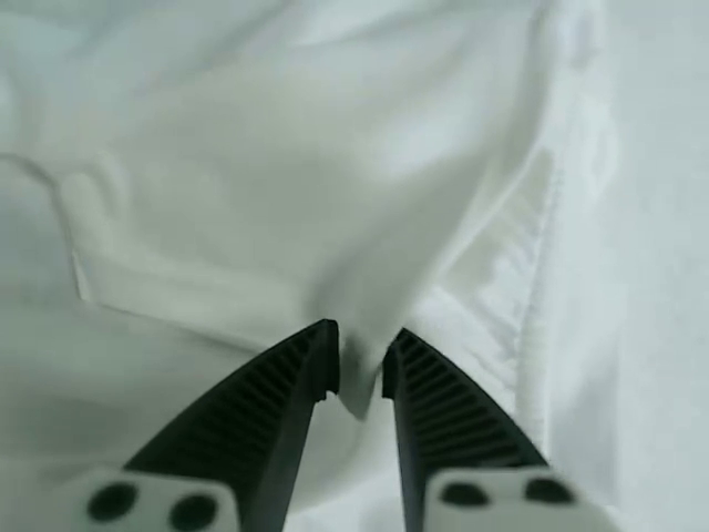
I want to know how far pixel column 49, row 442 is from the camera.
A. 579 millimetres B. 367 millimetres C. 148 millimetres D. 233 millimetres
C

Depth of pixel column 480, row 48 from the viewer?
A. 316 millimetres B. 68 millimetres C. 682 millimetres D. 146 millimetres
D

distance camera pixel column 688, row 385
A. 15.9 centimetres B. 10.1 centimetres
A

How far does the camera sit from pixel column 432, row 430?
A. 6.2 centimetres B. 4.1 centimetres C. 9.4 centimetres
C

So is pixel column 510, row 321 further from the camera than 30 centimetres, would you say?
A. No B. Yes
A

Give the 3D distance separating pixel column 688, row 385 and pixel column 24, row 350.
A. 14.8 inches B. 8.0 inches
B

